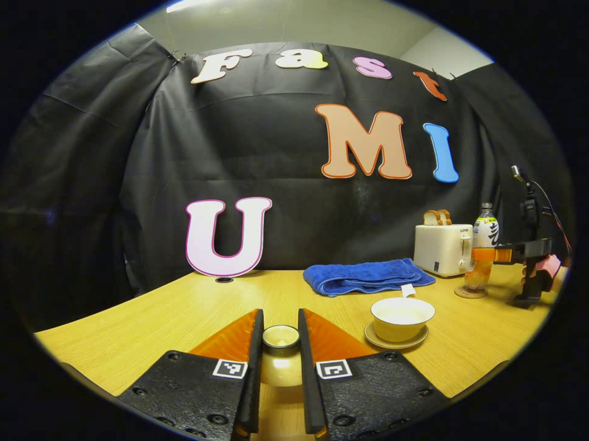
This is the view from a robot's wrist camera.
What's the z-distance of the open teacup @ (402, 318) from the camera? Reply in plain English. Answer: From the lens, the open teacup @ (402, 318) is about 0.190 meters away.
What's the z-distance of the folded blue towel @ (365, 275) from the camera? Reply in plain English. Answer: From the lens, the folded blue towel @ (365, 275) is about 0.453 meters away.
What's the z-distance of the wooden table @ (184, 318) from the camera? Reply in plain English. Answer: From the lens, the wooden table @ (184, 318) is about 0.245 meters away.
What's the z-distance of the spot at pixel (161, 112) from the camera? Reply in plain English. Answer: From the lens, the spot at pixel (161, 112) is about 0.558 meters away.
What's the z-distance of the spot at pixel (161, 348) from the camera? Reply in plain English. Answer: From the lens, the spot at pixel (161, 348) is about 0.147 meters away.
